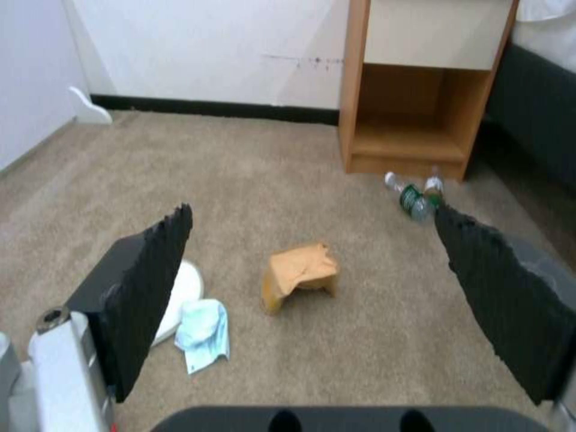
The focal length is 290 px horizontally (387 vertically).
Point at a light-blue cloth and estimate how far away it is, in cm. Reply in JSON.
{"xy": [203, 341], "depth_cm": 54.5}
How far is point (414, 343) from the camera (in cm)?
58.0
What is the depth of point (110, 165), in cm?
98.5
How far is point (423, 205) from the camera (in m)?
0.806
